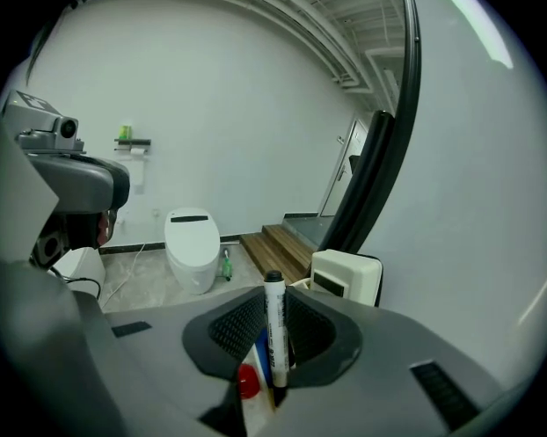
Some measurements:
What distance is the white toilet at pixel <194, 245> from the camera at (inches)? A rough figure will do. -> The depth of the white toilet at pixel <194, 245> is 34 in.
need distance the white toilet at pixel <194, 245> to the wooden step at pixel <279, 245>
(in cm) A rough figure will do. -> The segment joining the white toilet at pixel <194, 245> and the wooden step at pixel <279, 245> has a length of 105 cm.
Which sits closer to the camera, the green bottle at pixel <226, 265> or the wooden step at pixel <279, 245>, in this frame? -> Of the two, the green bottle at pixel <226, 265> and the wooden step at pixel <279, 245>, the one nearest the camera is the green bottle.
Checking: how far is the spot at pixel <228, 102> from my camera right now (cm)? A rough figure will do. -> From where the picture was taken, the spot at pixel <228, 102> is about 99 cm away.
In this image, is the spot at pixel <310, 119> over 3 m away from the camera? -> no
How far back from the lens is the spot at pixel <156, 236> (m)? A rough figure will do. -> The spot at pixel <156, 236> appears at a camera distance of 1.18 m.
